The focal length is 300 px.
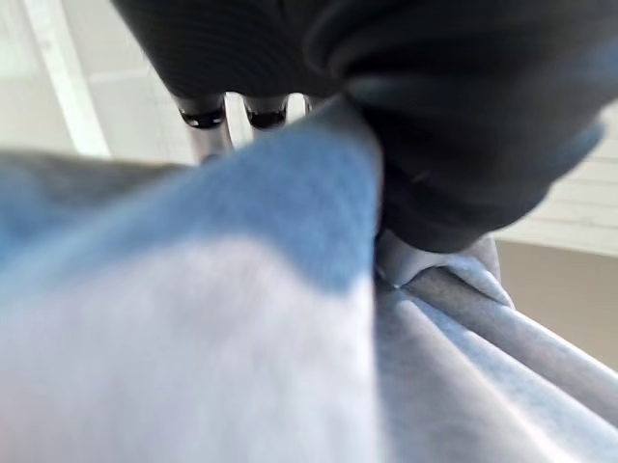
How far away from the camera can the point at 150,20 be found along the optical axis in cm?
6.3

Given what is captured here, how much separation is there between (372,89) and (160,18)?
0.050 meters

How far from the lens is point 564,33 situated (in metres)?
0.039

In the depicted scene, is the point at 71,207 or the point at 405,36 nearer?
the point at 405,36

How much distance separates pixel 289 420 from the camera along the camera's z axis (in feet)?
0.229

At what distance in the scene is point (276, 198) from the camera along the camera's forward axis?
67 mm

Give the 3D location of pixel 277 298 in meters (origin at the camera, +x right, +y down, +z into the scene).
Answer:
(-0.008, 0.011, 0.067)

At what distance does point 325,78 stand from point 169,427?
7.6cm

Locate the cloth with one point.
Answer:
(242, 288)

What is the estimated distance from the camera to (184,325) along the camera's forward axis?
0.200ft

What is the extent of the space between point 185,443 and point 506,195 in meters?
0.081

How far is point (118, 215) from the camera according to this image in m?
0.062

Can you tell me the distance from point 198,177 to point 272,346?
4.0 centimetres

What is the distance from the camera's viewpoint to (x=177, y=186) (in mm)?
64

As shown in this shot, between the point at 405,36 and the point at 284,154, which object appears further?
the point at 284,154

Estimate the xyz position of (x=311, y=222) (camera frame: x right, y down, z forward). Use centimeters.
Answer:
(-0.1, -0.6, 6.9)

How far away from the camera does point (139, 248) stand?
60 mm
